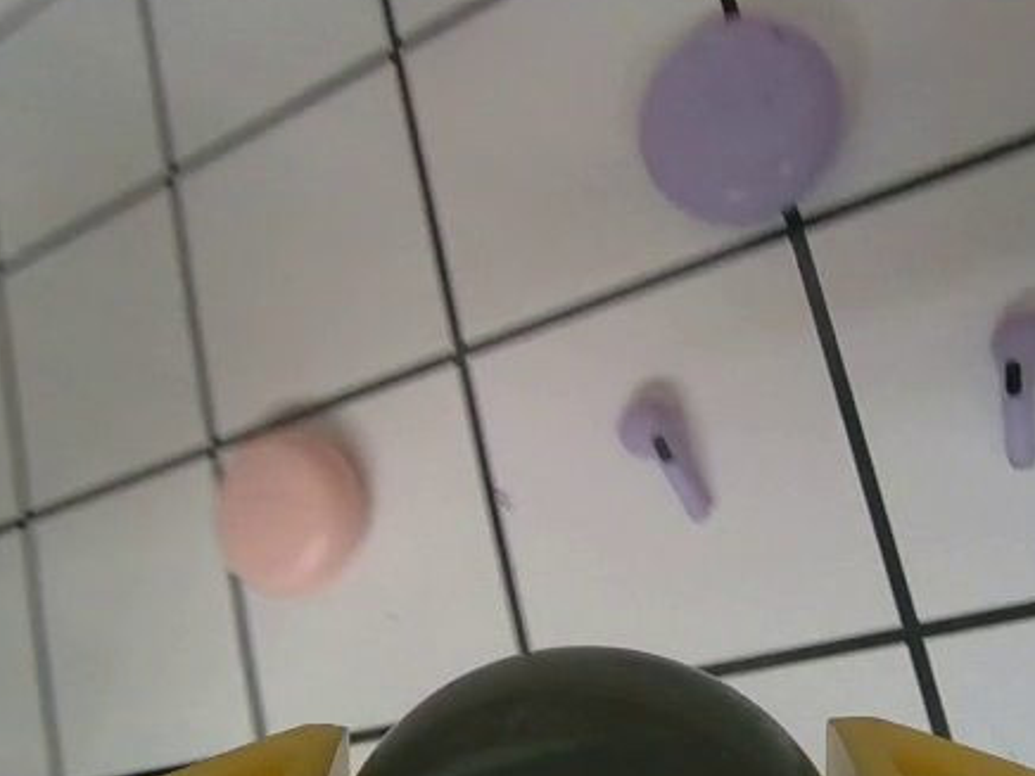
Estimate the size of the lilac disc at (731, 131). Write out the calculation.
Real span ≈ 4.8 cm
Edges: (667, 196), (818, 45)
Span in pixels = √((818 − 667)² + (196 − 45)²) = 214 px
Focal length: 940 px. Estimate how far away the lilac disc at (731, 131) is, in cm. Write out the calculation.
Depth = focal length × real span / span in pixels = 940 × 4.8 / 214 = 21.1 cm
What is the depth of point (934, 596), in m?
0.211
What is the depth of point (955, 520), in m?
0.210
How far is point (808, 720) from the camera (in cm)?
22.1
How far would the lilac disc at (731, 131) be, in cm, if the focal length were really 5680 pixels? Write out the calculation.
Depth = focal length × real span / span in pixels = 5680 × 4.8 / 214 = 127.4 cm
